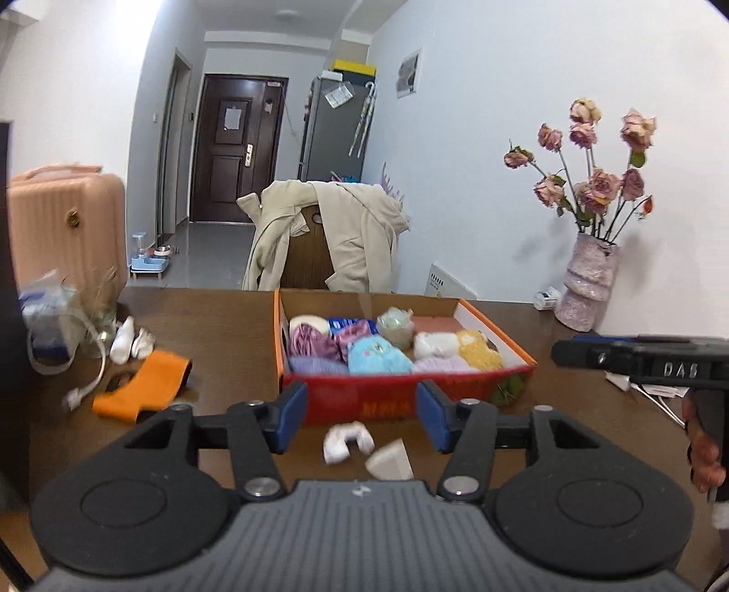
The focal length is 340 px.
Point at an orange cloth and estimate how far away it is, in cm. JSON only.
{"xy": [141, 390], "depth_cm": 32.9}
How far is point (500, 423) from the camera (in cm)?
9.1
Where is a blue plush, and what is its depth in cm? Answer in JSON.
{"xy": [381, 355], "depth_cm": 41.1}
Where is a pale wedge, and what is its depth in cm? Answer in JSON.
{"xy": [390, 462], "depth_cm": 28.8}
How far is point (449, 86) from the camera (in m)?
1.50
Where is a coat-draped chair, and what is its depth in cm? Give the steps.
Location: (319, 242)
Edge pixels: (254, 235), (397, 237)
Apparent size = √((397 − 254)² + (237 − 235)²) = 143 px
Physical size ≈ 50.2 cm
Depth = focal length × physical size ÷ apparent size = 340 × 50.2 ÷ 143 = 119.4 cm
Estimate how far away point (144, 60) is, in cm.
167.4
